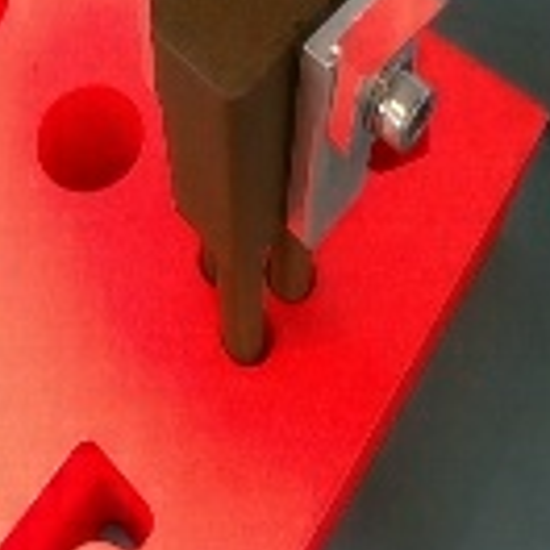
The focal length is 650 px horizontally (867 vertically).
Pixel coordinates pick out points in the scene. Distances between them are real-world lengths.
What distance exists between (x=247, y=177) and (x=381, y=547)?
12.5cm

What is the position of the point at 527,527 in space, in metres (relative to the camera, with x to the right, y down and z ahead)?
(0.081, 0.061, 0.219)

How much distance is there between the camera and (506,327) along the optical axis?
25.0 centimetres

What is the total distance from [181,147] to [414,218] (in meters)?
0.099

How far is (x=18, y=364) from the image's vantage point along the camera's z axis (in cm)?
17.3

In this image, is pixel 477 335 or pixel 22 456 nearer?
pixel 22 456

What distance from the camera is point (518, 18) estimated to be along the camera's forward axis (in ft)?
0.950

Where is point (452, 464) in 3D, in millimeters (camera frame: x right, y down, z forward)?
(59, 48, 225)

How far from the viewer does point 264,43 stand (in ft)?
0.362

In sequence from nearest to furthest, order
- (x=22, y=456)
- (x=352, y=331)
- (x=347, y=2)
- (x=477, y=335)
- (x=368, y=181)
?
(x=347, y=2) < (x=22, y=456) < (x=352, y=331) < (x=368, y=181) < (x=477, y=335)

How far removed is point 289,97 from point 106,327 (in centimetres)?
8.7

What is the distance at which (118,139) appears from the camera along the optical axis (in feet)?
0.763

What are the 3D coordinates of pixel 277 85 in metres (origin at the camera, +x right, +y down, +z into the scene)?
(0.000, -0.025, 0.113)

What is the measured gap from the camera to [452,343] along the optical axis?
0.245 meters

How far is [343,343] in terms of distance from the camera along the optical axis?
184 mm

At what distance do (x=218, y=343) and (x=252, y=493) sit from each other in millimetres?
33

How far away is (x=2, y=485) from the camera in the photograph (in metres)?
0.158

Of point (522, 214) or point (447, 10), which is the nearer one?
point (522, 214)

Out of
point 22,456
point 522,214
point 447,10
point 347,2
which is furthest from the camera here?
point 447,10

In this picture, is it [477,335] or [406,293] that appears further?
[477,335]

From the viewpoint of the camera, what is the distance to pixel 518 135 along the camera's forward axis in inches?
8.77

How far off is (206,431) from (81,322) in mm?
43

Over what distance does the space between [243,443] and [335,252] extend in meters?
0.054
